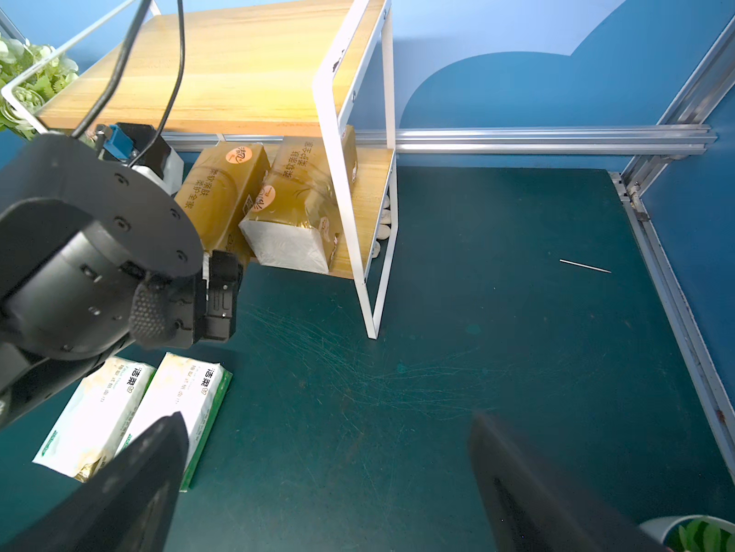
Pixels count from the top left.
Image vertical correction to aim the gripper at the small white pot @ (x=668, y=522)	Down.
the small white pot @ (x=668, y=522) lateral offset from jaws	Right: 0.295 m.
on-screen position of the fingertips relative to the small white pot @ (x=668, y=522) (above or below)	Above.
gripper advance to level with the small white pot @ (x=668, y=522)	0.085 m.
